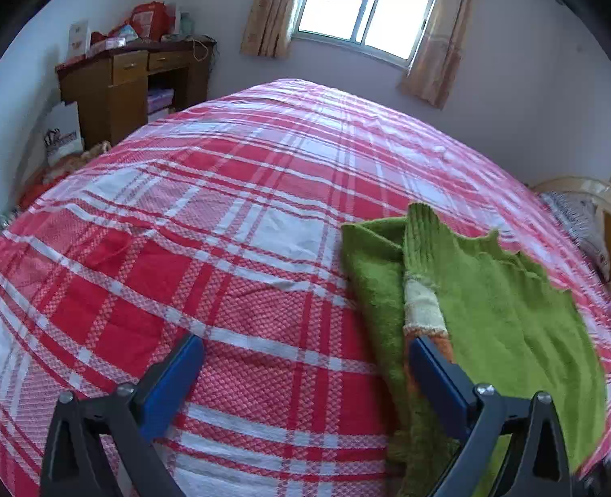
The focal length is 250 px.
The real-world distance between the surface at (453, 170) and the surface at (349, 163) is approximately 324 millimetres.
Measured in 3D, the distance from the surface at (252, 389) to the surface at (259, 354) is 17 millimetres.
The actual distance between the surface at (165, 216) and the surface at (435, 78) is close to 2006 millimetres.
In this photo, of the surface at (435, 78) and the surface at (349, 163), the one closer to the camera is the surface at (349, 163).
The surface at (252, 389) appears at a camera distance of 93 millimetres.
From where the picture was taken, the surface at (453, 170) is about 455 millimetres away.
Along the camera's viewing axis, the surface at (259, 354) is 105 millimetres out.
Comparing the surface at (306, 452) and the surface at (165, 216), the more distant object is the surface at (165, 216).
